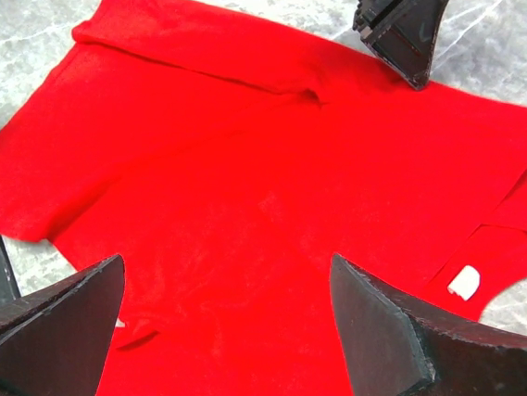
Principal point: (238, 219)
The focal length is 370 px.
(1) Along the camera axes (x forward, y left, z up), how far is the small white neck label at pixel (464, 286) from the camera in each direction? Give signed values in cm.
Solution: [31.2, -19.6, -5.7]
